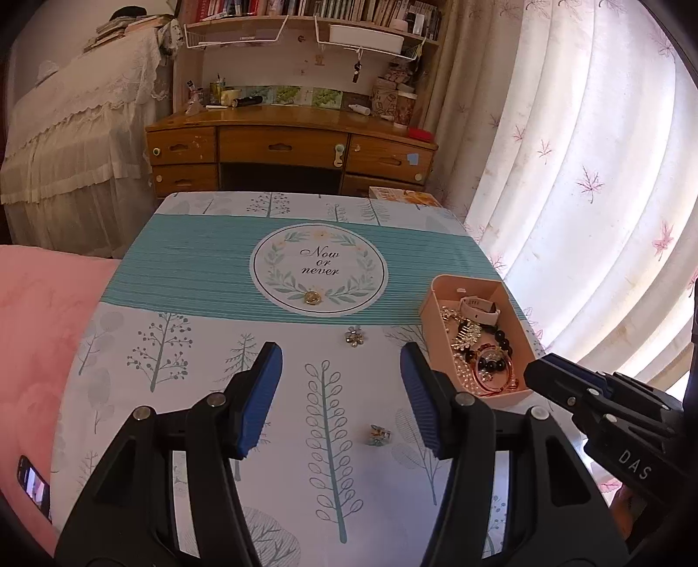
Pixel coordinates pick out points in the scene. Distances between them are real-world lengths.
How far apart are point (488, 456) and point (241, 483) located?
213mm

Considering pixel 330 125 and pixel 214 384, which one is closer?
pixel 214 384

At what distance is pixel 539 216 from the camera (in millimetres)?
441

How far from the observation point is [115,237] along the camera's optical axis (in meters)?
0.936

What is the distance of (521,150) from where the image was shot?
0.479m

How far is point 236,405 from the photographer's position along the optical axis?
0.073 meters

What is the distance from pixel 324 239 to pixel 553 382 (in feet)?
1.231

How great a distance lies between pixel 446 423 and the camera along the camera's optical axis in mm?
67

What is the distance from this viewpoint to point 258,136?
840 millimetres

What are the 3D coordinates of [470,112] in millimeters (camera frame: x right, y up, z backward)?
(447, 558, -731)

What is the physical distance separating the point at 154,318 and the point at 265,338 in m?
0.147

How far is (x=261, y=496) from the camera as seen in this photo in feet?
0.519

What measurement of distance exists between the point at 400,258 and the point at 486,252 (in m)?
0.385

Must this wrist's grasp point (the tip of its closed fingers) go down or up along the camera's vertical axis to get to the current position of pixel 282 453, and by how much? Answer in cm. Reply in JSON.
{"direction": "down", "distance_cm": 12.3}

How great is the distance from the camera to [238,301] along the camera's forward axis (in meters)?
0.311

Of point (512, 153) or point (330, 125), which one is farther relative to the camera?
point (330, 125)

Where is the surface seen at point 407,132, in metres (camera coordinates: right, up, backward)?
(0.260, 0.558, -0.938)

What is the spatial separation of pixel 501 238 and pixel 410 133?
1.809 feet

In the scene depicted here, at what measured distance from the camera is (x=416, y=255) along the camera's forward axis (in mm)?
436

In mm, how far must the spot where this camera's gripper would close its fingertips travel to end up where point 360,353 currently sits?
164

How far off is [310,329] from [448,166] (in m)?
0.892

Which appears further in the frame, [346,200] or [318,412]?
[346,200]

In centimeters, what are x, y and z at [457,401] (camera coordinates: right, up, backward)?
(3.7, -4.1, -7.3)

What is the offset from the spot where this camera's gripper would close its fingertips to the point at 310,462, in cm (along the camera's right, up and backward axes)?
(-2.7, -13.0, -6.0)

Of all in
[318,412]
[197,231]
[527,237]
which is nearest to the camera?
[318,412]

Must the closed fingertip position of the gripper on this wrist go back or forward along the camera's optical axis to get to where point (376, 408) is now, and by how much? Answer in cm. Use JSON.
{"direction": "forward", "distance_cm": 10.8}

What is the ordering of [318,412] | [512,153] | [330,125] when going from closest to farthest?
[318,412], [512,153], [330,125]
